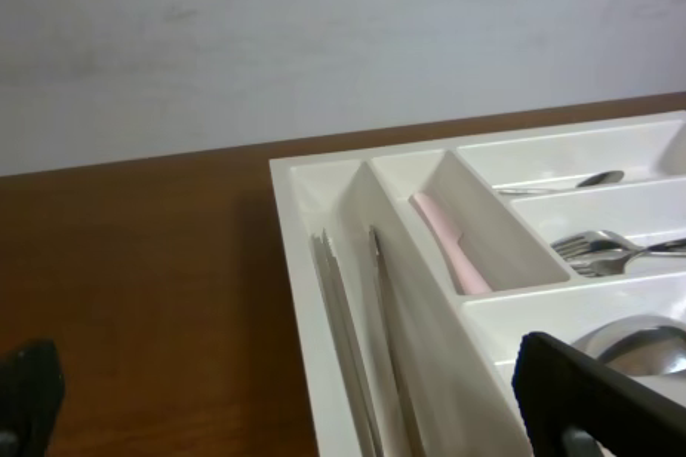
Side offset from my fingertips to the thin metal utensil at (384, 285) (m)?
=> right 0.070
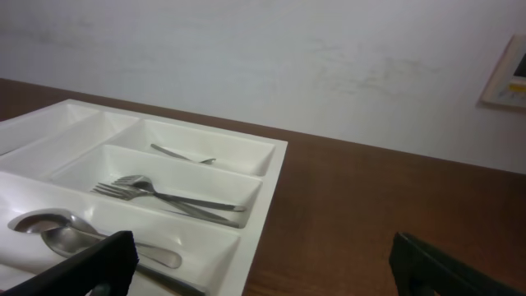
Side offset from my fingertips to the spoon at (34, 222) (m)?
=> left 0.243
